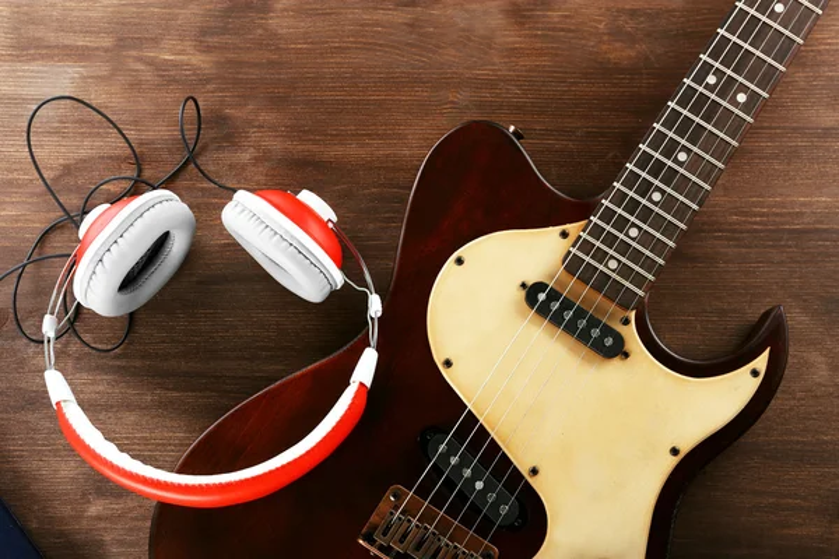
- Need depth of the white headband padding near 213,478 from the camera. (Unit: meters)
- 0.623 m.
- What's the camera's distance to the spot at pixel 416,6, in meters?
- 0.809 m.
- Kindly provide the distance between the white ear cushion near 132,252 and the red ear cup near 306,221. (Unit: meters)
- 0.106 m.
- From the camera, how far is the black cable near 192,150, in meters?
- 0.801 m.
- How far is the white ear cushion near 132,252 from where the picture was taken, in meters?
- 0.663 m.
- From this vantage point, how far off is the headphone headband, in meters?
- 0.621 m.
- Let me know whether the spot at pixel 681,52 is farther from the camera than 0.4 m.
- Yes.
